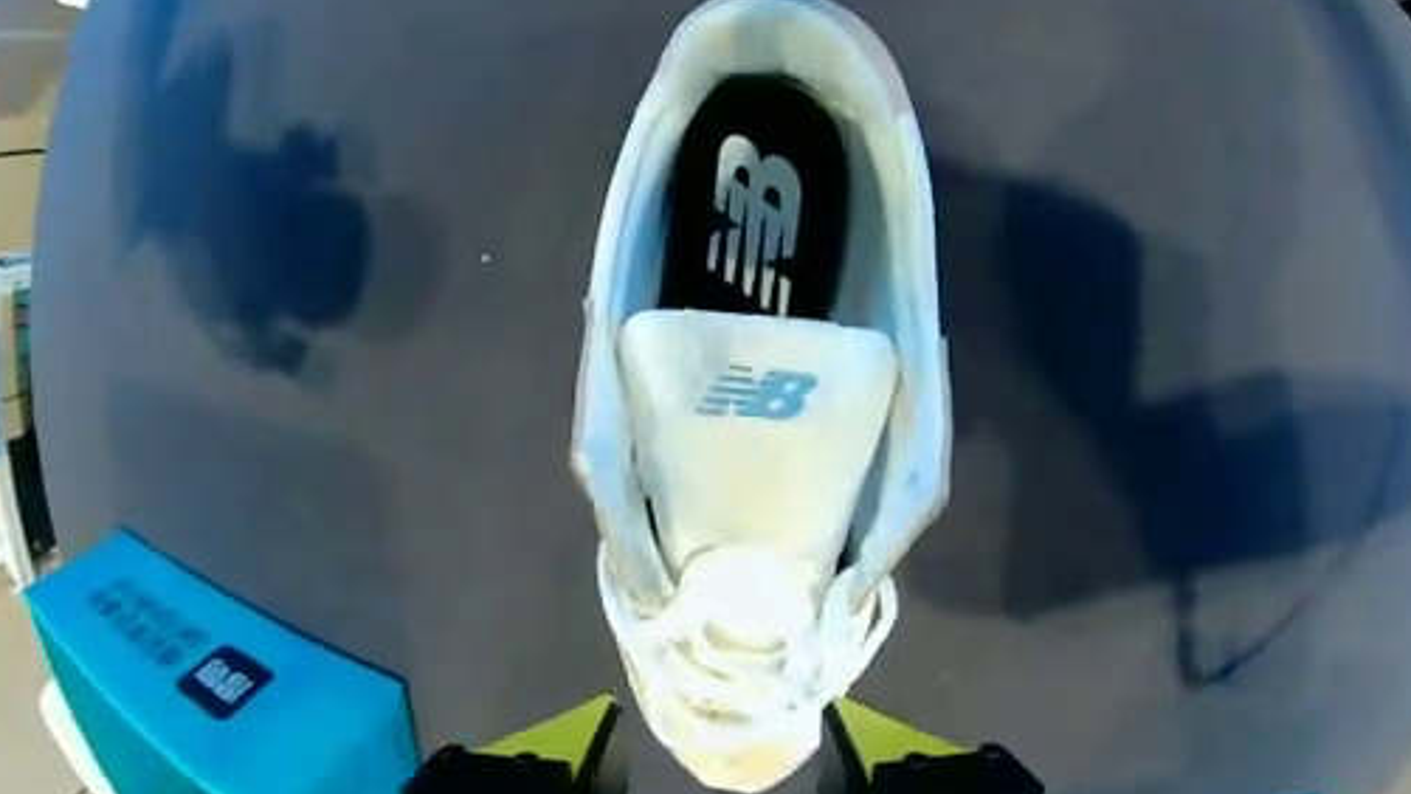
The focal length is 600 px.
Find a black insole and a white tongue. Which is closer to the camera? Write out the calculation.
Black insole: at (759, 192), depth ~ 17.4 cm
White tongue: at (759, 412), depth ~ 13.7 cm
Comparison: 13.7 < 17.4
Answer: white tongue
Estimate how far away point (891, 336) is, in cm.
14.2
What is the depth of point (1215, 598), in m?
0.235
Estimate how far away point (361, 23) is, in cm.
19.8
